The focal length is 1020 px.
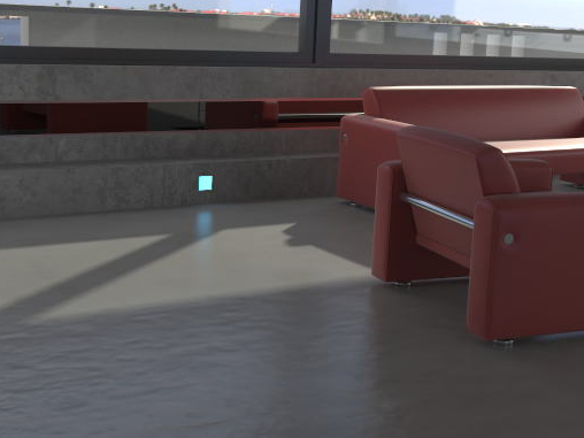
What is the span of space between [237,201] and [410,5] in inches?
97.3

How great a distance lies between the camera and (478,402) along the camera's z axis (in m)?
3.90

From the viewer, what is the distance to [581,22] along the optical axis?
32.1 ft

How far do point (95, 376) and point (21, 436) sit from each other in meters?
0.58

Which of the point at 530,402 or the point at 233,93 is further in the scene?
the point at 233,93

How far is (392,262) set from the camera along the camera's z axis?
537 centimetres

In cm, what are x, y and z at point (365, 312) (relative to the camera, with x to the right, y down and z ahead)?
(36, 45, 499)

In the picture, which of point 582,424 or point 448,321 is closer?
point 582,424

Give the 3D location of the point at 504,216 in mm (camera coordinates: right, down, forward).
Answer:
(921, -10, 4388)

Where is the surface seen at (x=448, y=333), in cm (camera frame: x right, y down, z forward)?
(73, 53, 471)

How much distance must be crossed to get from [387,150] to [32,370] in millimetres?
3620

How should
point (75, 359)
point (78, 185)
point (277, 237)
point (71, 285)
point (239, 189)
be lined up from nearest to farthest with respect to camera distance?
point (75, 359) → point (71, 285) → point (277, 237) → point (78, 185) → point (239, 189)

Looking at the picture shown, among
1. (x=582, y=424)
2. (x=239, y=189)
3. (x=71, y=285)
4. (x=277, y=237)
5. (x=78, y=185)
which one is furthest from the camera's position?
(x=239, y=189)

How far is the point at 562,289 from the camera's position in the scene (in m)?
4.57

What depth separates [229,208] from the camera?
731cm

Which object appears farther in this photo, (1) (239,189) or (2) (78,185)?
(1) (239,189)

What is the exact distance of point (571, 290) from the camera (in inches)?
181

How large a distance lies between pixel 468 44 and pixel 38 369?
6.02 metres

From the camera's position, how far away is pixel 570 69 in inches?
383

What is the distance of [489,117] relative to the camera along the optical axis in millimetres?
8012

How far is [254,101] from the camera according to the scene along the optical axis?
7.86m

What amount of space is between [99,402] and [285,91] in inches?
180

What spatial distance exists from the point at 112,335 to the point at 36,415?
2.93 feet
